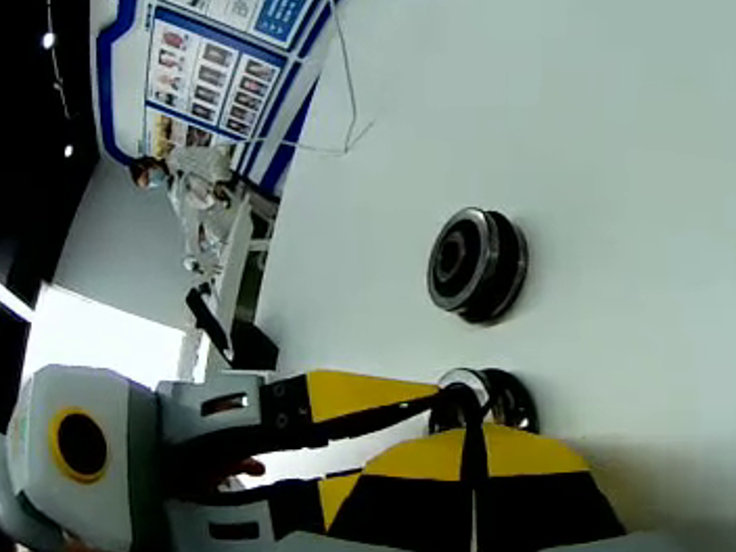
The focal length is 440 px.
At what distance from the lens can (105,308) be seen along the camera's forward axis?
3675 mm

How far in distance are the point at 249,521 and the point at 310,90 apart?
3136 mm

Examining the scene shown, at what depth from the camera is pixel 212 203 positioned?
232.4cm

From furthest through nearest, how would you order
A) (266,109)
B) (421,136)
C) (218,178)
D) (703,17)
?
1. (266,109)
2. (218,178)
3. (421,136)
4. (703,17)

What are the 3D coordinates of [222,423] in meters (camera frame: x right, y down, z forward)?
(-0.061, 0.060, 0.167)

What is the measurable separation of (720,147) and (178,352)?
4.31 metres

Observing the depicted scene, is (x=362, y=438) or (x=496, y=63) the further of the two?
(x=362, y=438)

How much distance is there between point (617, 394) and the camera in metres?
0.11

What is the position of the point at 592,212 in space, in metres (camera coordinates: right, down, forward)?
(0.073, -0.020, 0.131)

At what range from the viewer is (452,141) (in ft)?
0.80

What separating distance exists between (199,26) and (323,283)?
111.37 inches

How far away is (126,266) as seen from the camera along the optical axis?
378.3cm

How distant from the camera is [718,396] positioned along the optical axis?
3.05 inches

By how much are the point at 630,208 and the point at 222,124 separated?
3696 mm

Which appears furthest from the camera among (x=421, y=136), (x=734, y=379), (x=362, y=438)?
(x=421, y=136)

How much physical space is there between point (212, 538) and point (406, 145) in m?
0.27

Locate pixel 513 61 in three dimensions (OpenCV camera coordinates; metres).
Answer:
(0.072, -0.112, 0.202)

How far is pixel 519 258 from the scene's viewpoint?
15.3cm

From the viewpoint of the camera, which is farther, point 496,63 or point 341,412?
point 496,63

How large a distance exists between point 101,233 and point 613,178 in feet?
14.86

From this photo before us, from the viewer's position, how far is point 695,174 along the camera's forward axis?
0.10 metres

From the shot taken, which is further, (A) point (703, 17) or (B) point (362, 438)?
(B) point (362, 438)

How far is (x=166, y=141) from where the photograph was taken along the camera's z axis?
142.32 inches
